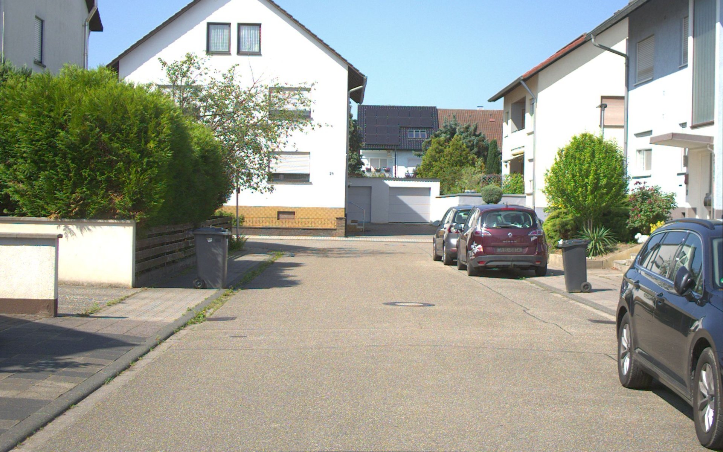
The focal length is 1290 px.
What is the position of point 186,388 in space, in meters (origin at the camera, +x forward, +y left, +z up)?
(10.78, 1.44, -1.39)

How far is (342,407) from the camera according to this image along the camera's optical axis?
9772mm

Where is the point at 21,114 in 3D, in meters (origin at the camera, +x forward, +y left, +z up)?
(22.05, 5.77, 1.82)

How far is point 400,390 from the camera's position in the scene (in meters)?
10.6

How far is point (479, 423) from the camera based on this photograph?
9035mm

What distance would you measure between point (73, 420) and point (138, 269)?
42.2 feet

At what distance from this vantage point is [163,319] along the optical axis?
55.7ft

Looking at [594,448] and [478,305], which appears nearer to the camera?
[594,448]

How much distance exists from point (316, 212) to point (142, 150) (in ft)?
116

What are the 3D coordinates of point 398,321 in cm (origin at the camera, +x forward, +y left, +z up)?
(1674, -51, -129)

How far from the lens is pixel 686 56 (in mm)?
34953

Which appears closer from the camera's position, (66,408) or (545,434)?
(545,434)

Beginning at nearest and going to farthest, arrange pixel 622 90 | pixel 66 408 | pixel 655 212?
1. pixel 66 408
2. pixel 655 212
3. pixel 622 90

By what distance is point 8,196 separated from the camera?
77.8 ft

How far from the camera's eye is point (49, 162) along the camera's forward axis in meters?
22.0

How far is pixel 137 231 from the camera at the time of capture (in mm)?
21976

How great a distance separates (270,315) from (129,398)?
763 centimetres

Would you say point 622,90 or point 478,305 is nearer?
point 478,305

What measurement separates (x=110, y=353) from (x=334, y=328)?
3.84 m

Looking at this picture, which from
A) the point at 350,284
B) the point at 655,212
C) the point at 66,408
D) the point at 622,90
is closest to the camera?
the point at 66,408

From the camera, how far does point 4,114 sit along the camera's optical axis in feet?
73.9

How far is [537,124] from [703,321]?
172ft

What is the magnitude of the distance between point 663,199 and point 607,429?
2436 cm
